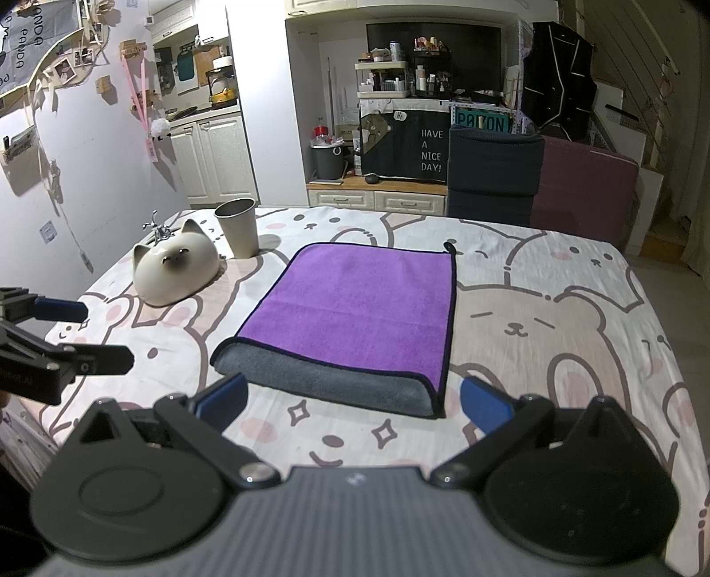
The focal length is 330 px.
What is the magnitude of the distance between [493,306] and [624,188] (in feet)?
6.156

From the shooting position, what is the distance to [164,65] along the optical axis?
221.3 cm

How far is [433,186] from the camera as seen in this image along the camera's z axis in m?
2.140

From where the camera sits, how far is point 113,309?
54.3 cm

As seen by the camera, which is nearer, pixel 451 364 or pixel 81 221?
pixel 451 364

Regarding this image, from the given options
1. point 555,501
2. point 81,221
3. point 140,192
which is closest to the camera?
point 555,501

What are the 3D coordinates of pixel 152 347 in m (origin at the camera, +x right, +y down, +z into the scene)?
(-0.328, 0.074, 0.458)

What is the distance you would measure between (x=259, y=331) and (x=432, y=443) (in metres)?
0.284

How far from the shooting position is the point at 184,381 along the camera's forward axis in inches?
15.93

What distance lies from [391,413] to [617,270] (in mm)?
556

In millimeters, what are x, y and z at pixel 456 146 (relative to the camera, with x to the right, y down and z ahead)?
(374, -578, 1091)

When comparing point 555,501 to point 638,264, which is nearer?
point 555,501

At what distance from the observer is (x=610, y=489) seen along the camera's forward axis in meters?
0.040

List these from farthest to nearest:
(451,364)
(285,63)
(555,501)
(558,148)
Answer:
1. (285,63)
2. (558,148)
3. (451,364)
4. (555,501)

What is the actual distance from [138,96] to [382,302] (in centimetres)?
119.6

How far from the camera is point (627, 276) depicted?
50.3cm

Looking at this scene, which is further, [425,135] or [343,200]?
[343,200]

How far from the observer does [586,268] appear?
0.531 metres

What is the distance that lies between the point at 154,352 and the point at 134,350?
4.8 cm

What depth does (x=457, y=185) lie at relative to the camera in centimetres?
120.1

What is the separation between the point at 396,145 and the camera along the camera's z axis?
2053mm

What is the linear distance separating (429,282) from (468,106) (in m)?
1.741

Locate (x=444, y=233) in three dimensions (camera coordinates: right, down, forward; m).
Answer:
(0.182, -0.141, 0.651)
